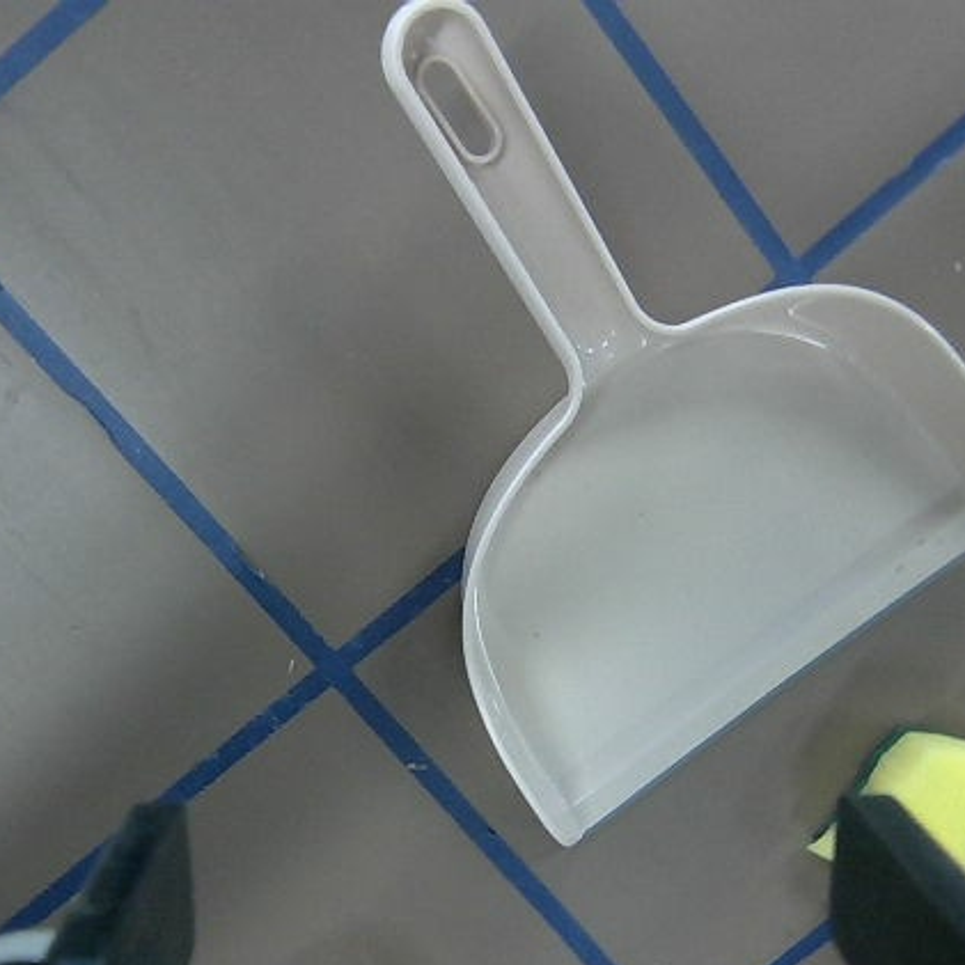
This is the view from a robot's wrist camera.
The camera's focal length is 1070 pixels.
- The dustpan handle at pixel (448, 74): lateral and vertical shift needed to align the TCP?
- left by 12 mm / up by 159 mm
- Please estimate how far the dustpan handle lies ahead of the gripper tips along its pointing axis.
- 269 mm
